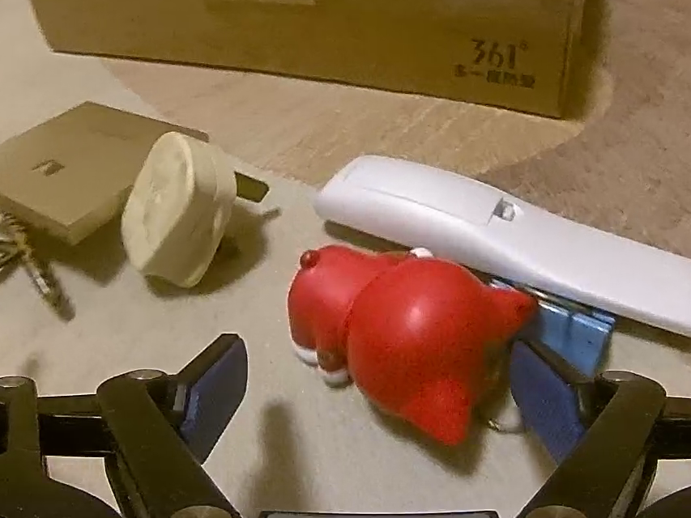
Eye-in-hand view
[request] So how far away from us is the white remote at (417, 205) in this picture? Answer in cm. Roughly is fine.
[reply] 21 cm, roughly.
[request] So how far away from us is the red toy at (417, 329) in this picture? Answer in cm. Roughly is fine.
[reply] 15 cm, roughly.
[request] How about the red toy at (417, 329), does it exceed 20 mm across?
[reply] Yes
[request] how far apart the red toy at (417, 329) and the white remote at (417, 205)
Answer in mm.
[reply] About 65 mm.
